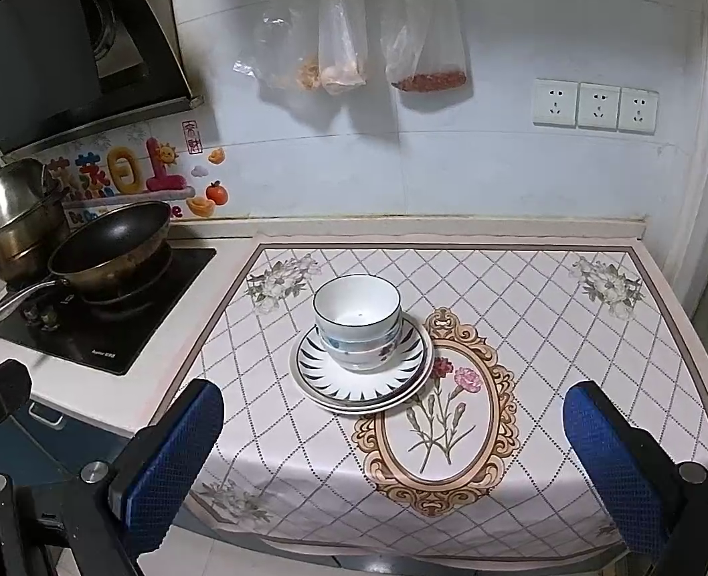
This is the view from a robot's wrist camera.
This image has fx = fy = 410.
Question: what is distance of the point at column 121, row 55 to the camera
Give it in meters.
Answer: 0.660 m

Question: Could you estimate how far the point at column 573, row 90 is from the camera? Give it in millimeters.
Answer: 630 mm

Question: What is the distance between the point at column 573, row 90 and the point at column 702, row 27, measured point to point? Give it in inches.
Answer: 12.2 in

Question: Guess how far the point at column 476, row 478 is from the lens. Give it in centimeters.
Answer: 44.1 cm

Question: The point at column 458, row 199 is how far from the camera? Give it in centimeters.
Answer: 83.1 cm

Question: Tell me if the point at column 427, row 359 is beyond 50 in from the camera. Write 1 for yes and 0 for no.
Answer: 0

